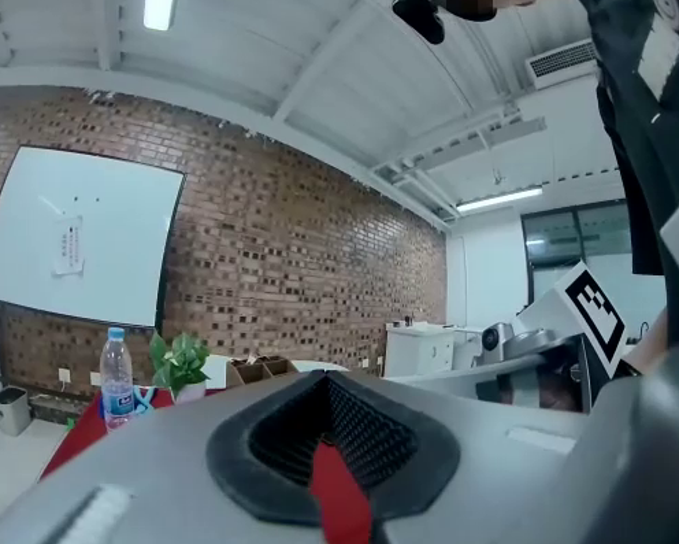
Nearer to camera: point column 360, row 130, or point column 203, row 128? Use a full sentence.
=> Of point column 360, row 130 and point column 203, row 128, the one in front from the camera's view is point column 203, row 128.
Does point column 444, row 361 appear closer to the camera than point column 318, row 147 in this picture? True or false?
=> False
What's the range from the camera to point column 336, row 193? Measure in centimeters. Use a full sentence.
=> Along the camera's viewing axis, point column 336, row 193 is 210 centimeters out.
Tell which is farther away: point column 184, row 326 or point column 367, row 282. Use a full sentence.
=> Ranking point column 184, row 326 and point column 367, row 282 by depth, the farther comes out as point column 367, row 282.
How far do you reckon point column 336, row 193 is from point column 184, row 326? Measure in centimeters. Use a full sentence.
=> The Euclidean distance from point column 336, row 193 to point column 184, row 326 measures 183 centimeters.
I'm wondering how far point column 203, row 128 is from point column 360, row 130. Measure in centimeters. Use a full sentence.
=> The 3D distance between point column 360, row 130 and point column 203, row 128 comes to 161 centimeters.
